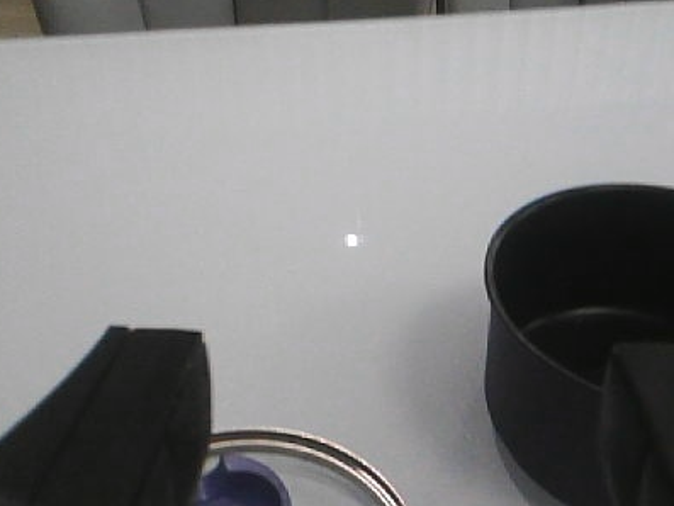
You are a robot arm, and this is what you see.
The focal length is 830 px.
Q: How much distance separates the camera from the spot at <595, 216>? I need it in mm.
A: 452 millimetres
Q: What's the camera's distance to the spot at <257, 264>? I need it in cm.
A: 54.6 centimetres
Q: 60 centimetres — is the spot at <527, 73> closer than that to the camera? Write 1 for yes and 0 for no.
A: 0
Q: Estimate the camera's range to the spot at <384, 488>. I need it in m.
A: 0.402 metres
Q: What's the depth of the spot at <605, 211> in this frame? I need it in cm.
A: 45.0 centimetres
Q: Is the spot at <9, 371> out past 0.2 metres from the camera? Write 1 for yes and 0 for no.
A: 1
